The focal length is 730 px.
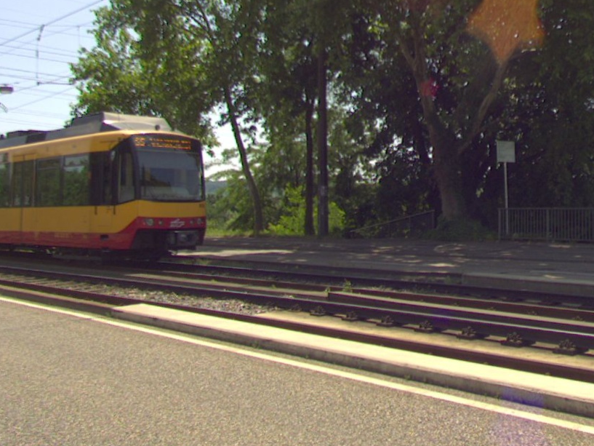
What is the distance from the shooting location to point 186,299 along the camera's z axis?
528 inches

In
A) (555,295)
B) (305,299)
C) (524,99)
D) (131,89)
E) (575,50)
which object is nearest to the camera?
(555,295)

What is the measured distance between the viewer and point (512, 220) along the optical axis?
90.8ft

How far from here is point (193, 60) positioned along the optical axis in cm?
3945

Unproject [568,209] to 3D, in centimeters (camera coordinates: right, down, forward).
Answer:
(910, -42, 2334)

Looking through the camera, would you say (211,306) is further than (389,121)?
No

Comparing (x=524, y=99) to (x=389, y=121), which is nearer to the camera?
(x=524, y=99)

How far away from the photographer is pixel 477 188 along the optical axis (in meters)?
31.3

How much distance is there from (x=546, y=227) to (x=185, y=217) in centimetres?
1297

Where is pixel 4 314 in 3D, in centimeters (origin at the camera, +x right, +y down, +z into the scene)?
(-389, 120, 1084)

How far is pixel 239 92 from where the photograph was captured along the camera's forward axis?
110 feet

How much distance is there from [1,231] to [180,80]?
18809mm

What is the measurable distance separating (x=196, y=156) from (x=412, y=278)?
243 inches

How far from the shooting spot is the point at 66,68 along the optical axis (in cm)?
4319

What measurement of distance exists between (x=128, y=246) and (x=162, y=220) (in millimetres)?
1250

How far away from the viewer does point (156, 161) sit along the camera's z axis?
1829cm

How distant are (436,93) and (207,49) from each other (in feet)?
44.4

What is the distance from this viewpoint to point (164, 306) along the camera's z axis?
11.4 meters

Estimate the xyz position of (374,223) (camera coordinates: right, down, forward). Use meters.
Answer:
(4.09, 0.00, 38.15)

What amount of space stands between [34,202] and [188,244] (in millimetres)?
6292

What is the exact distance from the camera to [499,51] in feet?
85.1

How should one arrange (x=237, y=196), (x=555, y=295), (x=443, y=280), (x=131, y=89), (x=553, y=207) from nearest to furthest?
(x=555, y=295)
(x=443, y=280)
(x=237, y=196)
(x=553, y=207)
(x=131, y=89)
